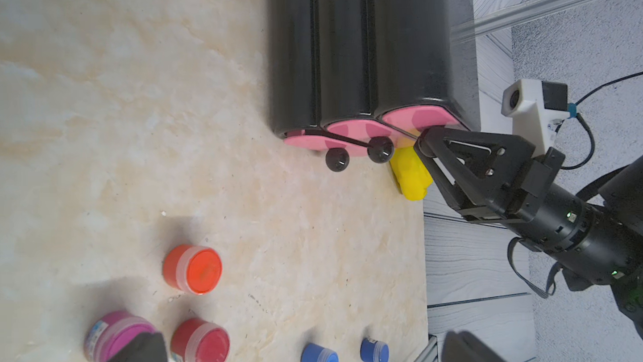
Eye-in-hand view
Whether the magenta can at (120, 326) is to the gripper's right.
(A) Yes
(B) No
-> (B) No
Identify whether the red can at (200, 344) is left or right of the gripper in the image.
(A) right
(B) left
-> (B) left
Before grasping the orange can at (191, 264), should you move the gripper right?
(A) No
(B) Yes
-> (A) No
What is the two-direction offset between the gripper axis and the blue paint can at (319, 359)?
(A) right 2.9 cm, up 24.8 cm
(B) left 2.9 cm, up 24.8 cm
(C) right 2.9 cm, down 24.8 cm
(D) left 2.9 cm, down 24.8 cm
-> (C) right 2.9 cm, down 24.8 cm
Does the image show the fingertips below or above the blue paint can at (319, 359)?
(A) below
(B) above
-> (B) above
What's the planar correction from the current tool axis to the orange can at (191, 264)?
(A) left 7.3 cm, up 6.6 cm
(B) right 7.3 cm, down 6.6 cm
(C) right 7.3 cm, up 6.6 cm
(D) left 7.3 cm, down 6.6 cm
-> (D) left 7.3 cm, down 6.6 cm
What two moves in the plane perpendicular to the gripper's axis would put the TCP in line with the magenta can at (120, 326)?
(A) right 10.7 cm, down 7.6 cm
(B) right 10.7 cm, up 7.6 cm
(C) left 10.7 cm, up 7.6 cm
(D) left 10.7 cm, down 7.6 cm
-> (D) left 10.7 cm, down 7.6 cm
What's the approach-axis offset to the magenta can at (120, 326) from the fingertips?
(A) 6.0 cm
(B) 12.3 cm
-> (A) 6.0 cm
